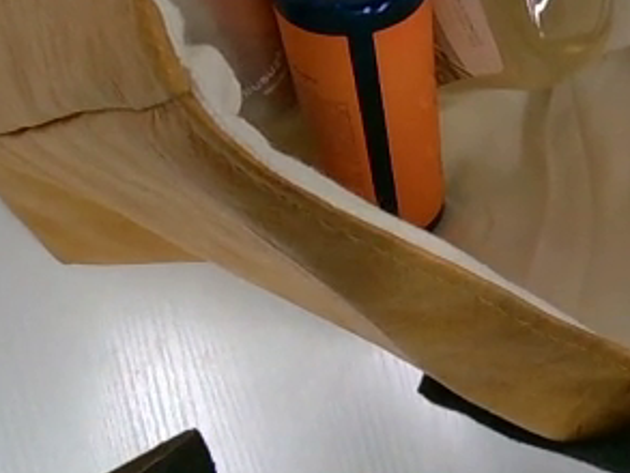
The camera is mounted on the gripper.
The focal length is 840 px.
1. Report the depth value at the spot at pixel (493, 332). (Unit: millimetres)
142
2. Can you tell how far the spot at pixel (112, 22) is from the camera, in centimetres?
11.9
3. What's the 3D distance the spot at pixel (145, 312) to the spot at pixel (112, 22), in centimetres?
28.9
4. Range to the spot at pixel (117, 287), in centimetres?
39.3
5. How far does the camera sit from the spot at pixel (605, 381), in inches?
5.9
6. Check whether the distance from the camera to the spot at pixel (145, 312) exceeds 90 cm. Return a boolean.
false
